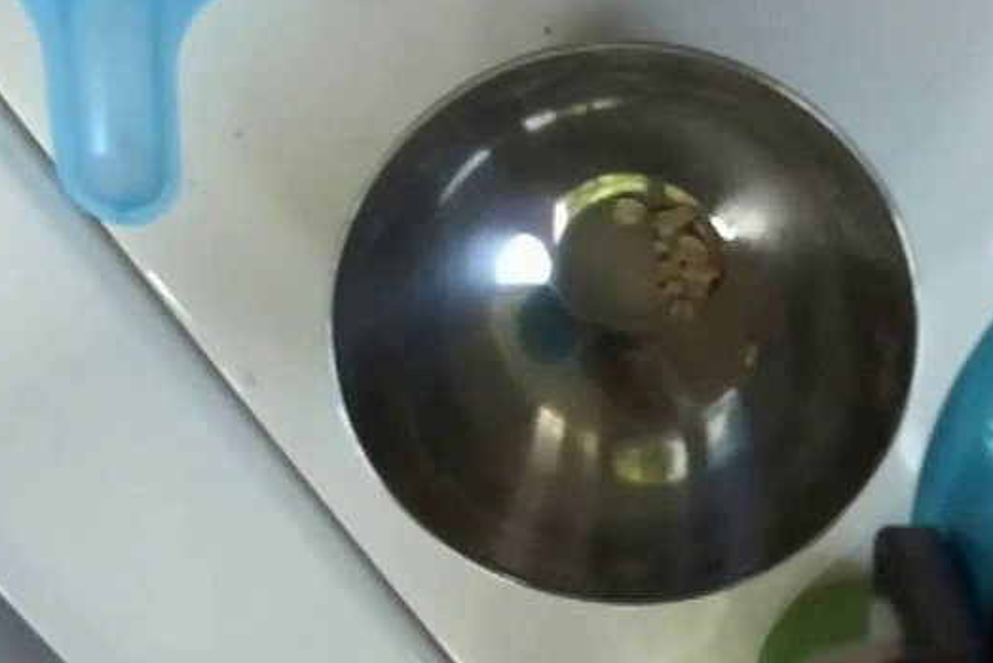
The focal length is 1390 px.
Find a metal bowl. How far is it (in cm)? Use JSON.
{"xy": [623, 432], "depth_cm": 33.5}
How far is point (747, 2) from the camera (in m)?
0.32
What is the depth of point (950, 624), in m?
0.14
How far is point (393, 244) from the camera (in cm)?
28.1
